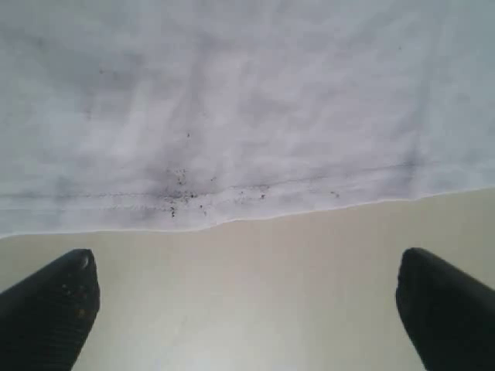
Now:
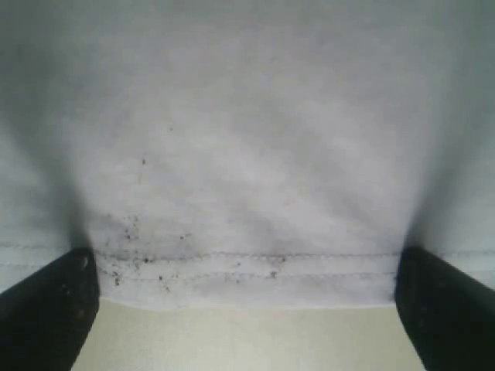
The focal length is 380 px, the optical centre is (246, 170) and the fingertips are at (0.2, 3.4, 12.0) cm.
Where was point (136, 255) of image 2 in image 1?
[185, 193]
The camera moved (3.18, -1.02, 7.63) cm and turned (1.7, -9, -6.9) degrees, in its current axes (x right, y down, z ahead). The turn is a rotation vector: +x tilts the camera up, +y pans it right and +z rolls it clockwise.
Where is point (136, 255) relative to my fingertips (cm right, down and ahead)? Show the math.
Same point in image 1: (185, 193)
Lens distortion: small
Corrected for the turn = (185, 193) rotated by (-1.7, 9, 6.9) degrees = (242, 200)
Disparity in x = 242 - 136 = 106 px
Pixels from centre = 242 - 246 = -4 px
Depth = (focal length * move right - pixels from centre * move ahead) / disparity = (380 * 3.18 - (-4) * 7.63) / 106 = (1208.4 - (-30.52)) / 106 = 1238.92 / 106 = 11.7 cm
Right of the camera = (x - centre x) * depth / focal length = (136 - 246) * 11.7 / 380 = -3.4 cm
Down from the camera = (y - centre y) * depth / focal length = (255 - 170) * 11.7 / 380 = 2.6 cm
Offset = (right, down, depth) - fingertips = (-3.4, 2.6, 11.7) - (0.2, 3.4, 12.0) = (-3.6, -0.8, -0.3) cm
Is that point where the fingertips would close? maybe
